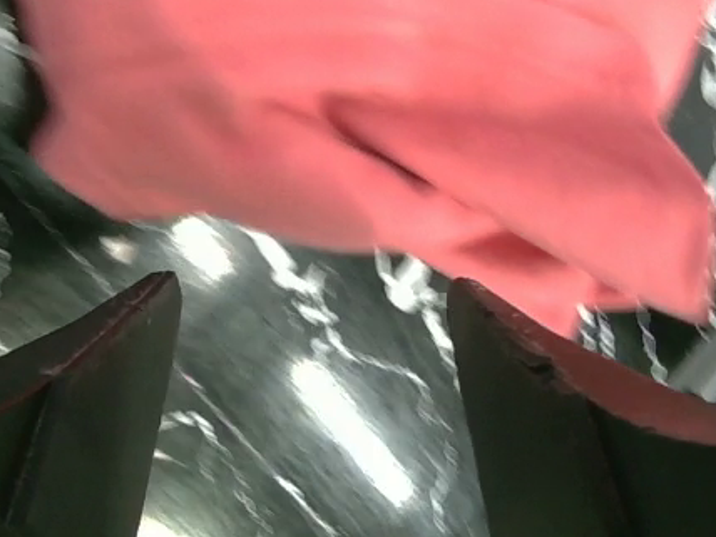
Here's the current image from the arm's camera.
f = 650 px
**Question:** Do we move right or left to line up with the cloth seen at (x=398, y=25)?
**Answer:** right

**Question:** how much further does the gripper need to advance to be level with the cloth
Give it in inches. Just the number.
**Answer:** 2.3

